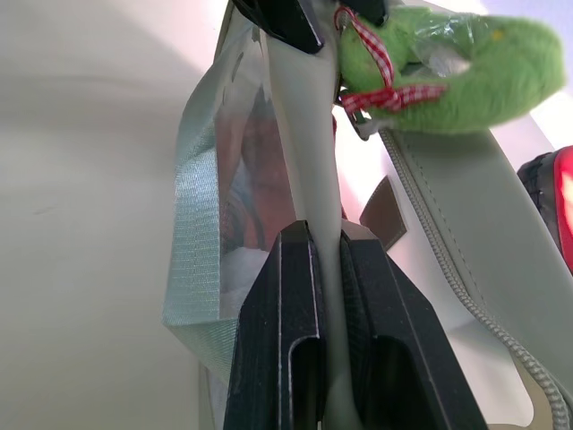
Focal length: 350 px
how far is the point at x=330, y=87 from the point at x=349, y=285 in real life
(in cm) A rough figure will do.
My estimate is 7 cm.
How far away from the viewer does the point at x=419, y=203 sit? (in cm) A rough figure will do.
It's roughly 11 cm from the lens.
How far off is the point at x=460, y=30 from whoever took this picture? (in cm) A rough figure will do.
Depth: 12 cm.
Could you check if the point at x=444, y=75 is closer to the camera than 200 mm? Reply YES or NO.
YES
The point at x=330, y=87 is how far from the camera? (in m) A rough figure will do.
Depth: 0.11 m.
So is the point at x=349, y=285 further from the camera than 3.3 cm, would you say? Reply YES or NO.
YES
